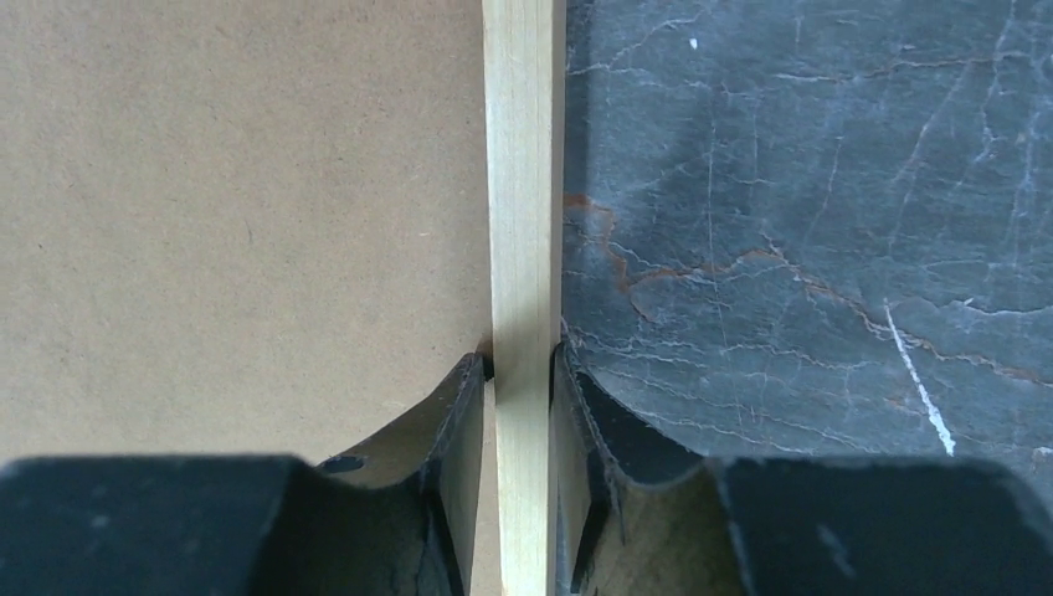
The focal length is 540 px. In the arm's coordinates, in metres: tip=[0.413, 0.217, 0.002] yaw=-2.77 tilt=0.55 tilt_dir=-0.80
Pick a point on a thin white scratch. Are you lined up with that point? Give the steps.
Thin white scratch: pixel (930, 406)
Going straight down, the gripper lands at: (520, 355)
Error right in the image ≈ 0.105 m
Error up in the image ≈ -0.003 m
Image right, in the arm's axes = (cos(yaw), sin(yaw)) = (cos(-2.77), sin(-2.77)) = (-0.932, -0.363)
Image up, in the arm's axes = (-sin(yaw), cos(yaw)) = (0.363, -0.932)
Move = error right × image right + error up × image up = 0.105 × (-0.932, -0.363) + (-0.003) × (0.363, -0.932) = (-0.099, -0.035) m
Target = tip + move = (0.413, 0.217) + (-0.099, -0.035) = (0.314, 0.182) m
Distance to move = √((-0.099)² + (-0.035)²) = 0.105 m
Lined up (within 0.02 m)? 0.105 ≥ 0.02, so no
